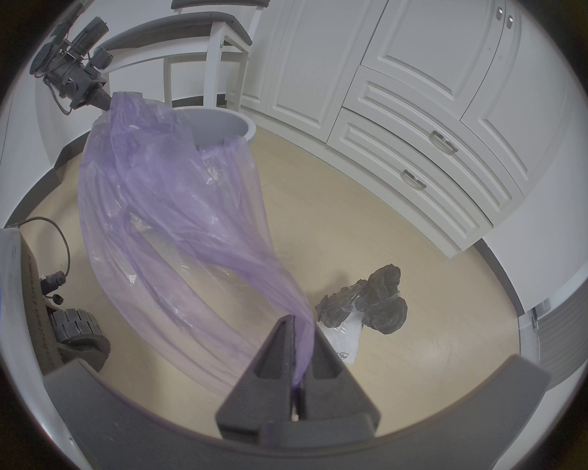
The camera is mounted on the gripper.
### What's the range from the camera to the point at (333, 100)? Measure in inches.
20 inches.

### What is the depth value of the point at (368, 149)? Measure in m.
0.55 metres.

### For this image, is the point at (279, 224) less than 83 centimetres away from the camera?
Yes.

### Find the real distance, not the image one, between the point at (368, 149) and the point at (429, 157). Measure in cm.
24 centimetres.

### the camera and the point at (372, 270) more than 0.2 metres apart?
Yes.

